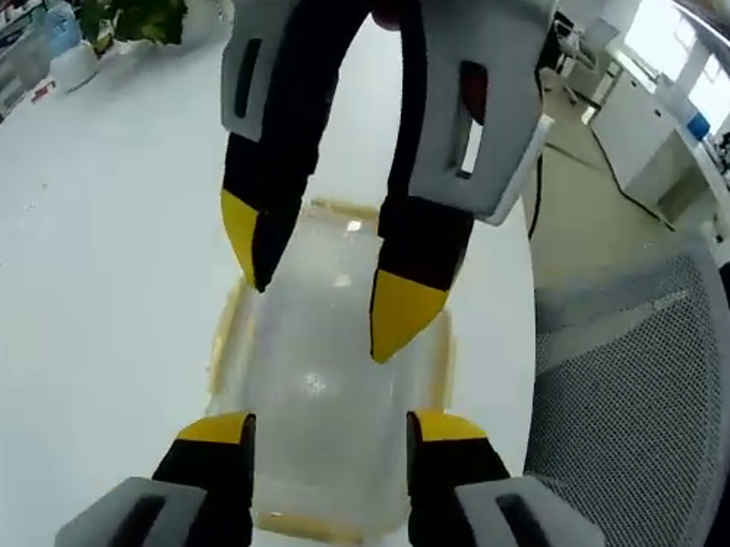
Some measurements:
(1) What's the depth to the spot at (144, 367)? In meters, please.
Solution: 0.186
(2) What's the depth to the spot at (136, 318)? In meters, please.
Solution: 0.200
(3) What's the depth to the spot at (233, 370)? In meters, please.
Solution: 0.199
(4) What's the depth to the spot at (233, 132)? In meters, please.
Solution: 0.089
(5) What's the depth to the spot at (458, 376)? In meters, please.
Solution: 0.219
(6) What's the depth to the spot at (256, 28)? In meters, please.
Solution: 0.066
